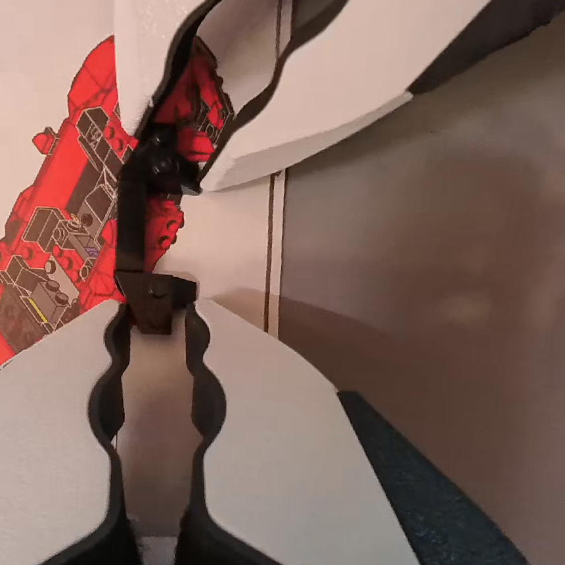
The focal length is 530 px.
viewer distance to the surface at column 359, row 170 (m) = 0.174
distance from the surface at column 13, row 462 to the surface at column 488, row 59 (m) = 0.186
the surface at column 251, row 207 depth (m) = 0.160
